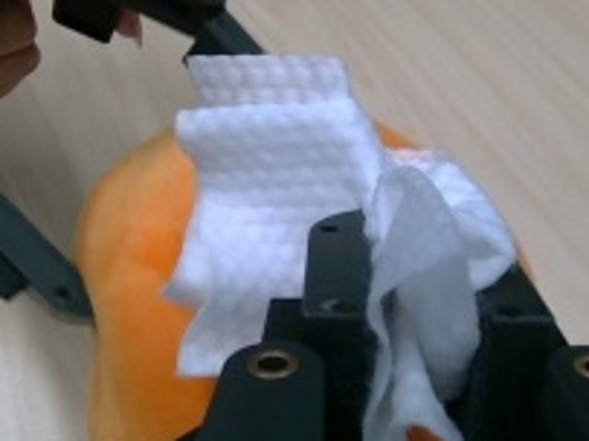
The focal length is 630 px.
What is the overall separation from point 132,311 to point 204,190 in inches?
1.02

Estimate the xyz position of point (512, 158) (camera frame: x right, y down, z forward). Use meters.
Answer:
(0.107, -0.031, 0.304)

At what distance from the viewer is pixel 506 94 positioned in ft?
1.082

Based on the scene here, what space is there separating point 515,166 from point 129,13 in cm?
19.2

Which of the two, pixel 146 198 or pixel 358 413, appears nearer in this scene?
pixel 358 413

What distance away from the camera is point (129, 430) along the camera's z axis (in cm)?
11.4

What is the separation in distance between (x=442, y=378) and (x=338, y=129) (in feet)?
0.167

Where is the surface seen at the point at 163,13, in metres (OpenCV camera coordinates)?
(-0.036, -0.058, 0.180)

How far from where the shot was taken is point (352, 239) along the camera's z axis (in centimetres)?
9.4

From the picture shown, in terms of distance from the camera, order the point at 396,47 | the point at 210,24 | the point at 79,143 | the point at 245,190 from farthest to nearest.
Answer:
the point at 396,47, the point at 79,143, the point at 210,24, the point at 245,190

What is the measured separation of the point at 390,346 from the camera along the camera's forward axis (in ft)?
0.263

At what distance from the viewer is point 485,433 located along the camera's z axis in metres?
0.076

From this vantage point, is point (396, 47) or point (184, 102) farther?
point (396, 47)

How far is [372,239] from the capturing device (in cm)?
9.3

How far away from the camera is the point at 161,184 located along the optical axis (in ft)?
0.436

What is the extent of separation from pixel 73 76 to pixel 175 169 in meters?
0.199

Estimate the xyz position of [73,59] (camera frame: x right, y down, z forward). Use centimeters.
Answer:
(-10.7, -7.8, 31.3)

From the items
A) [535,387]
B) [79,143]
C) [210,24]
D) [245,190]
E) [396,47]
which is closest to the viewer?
[535,387]

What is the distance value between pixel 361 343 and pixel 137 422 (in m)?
0.056

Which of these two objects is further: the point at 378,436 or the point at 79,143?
the point at 79,143

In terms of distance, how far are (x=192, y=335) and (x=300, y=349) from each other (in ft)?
0.135

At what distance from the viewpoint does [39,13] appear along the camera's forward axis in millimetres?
332

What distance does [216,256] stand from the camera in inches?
4.37
